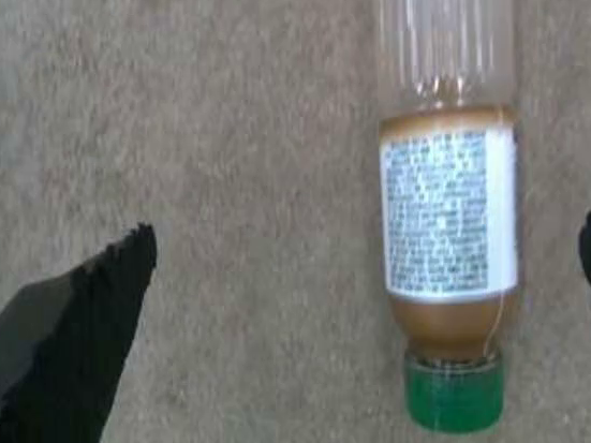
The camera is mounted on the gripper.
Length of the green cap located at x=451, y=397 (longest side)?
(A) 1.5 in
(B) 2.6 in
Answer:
(A)
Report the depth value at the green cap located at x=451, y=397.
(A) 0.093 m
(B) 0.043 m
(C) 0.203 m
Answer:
(C)
